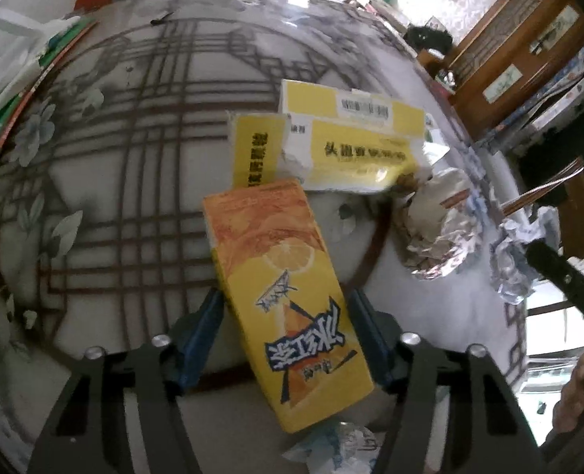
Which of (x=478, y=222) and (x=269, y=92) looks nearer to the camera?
(x=269, y=92)

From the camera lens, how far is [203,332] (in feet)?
0.277

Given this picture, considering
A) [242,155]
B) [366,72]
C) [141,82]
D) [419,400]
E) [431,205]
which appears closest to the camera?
[419,400]

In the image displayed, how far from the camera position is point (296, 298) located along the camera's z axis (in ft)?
0.367

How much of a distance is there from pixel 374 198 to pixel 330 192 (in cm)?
4.1

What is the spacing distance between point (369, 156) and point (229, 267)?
10.7 centimetres

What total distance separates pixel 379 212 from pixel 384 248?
0.031 m

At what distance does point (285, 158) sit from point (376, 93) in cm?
22.1

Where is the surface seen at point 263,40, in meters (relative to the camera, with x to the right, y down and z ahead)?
(-0.035, -0.248, 0.235)

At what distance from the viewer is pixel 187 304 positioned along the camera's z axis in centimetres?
13.4

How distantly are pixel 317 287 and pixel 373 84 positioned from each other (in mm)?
285

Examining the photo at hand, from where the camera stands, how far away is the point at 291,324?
0.108 metres

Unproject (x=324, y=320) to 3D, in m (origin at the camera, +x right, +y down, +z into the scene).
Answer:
(0.016, 0.040, 0.112)

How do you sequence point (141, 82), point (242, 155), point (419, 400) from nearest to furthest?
1. point (419, 400)
2. point (242, 155)
3. point (141, 82)

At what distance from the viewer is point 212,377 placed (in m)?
0.124

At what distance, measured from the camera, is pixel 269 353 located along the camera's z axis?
0.337 feet

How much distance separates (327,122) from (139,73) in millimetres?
207

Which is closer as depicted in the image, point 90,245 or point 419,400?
point 419,400

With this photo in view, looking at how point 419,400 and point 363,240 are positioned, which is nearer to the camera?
point 419,400

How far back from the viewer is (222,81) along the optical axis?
0.194m

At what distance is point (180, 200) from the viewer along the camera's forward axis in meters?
0.151

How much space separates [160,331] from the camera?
0.124 meters

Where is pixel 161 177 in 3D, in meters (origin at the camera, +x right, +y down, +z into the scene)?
(-0.091, -0.041, 0.151)
